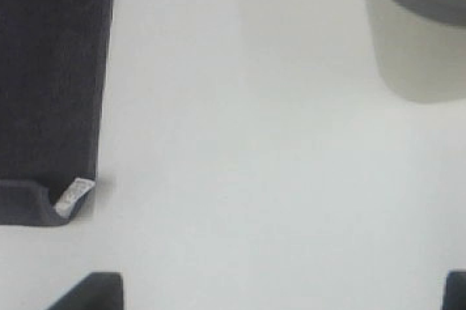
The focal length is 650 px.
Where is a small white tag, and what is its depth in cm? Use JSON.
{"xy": [75, 194], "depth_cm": 43.7}
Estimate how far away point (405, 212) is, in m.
0.421
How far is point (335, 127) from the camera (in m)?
0.439
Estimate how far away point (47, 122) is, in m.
0.460
